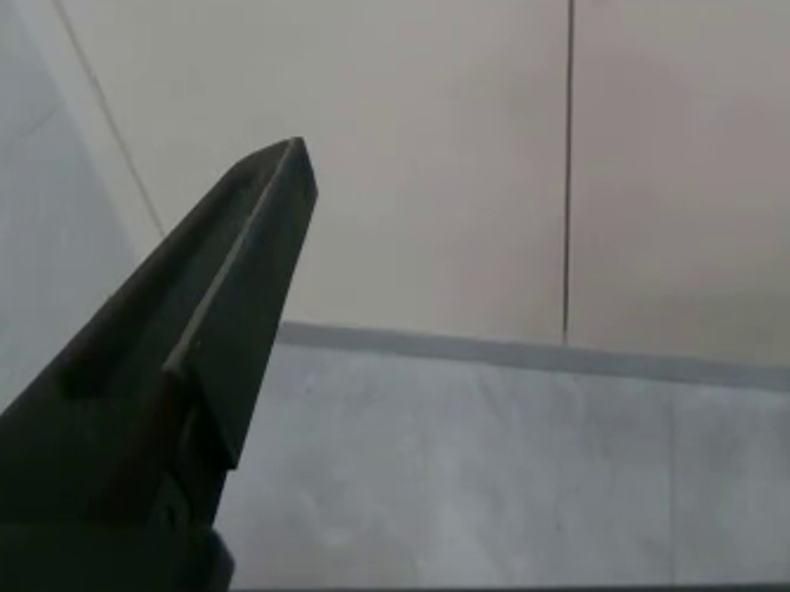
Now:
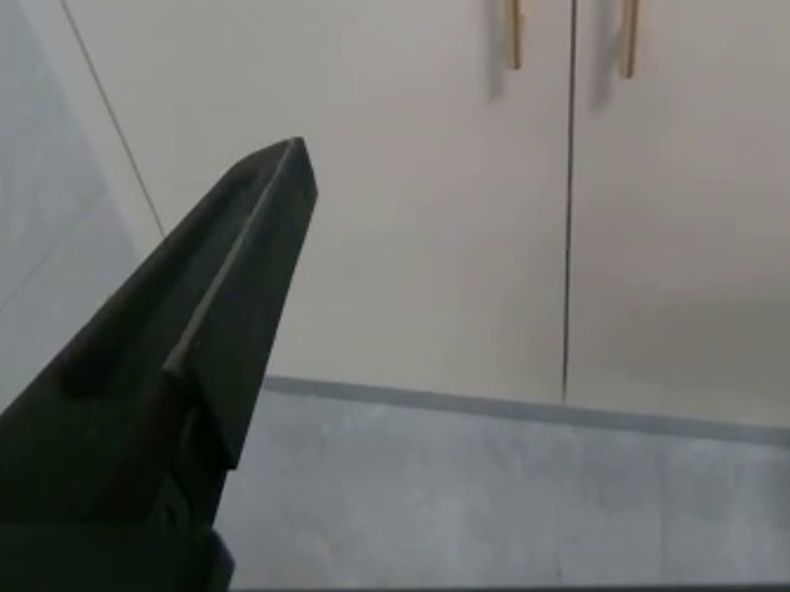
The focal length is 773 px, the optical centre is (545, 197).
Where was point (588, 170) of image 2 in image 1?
[590, 71]
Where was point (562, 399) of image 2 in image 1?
[563, 340]
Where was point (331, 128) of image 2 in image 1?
[305, 25]
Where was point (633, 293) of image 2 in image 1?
[639, 217]
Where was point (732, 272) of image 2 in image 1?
[747, 190]
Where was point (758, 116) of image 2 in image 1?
[779, 2]
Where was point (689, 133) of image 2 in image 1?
[702, 24]
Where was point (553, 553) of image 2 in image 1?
[553, 505]
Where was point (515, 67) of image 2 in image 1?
out of view
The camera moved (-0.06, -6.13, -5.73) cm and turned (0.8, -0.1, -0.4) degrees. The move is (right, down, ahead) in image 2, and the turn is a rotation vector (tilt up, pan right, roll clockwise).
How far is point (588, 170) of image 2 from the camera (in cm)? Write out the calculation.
In image 1: (590, 71)
Lens distortion: small
With the camera's turn undone = (590, 71) rotated by (-0.8, 0.1, 0.4) degrees = (592, 82)
Disparity in y = 82 - 170 = -88 px
Pixels from centre = 82 - 197 = -115 px
Depth = (focal length * move down - pixels from centre * move ahead) / disparity = (773 * (-6.13) - (-115) * (-5.73)) / (-88) = (-4738.49 - 658.95) / (-88) = -5397.44 / (-88) = 61.3 cm
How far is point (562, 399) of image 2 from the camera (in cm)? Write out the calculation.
In image 1: (563, 340)
Lens distortion: small
With the camera's turn undone = (563, 340) rotated by (-0.8, 0.1, 0.4) degrees = (563, 351)
Disparity in y = 351 - 399 = -48 px
Pixels from centre = 351 - 197 = 154 px
Depth = (focal length * move down - pixels from centre * move ahead) / disparity = (773 * (-6.13) - 154 * (-5.73)) / (-48) = (-4738.49 - (-882.42)) / (-48) = -3856.07 / (-48) = 80.3 cm
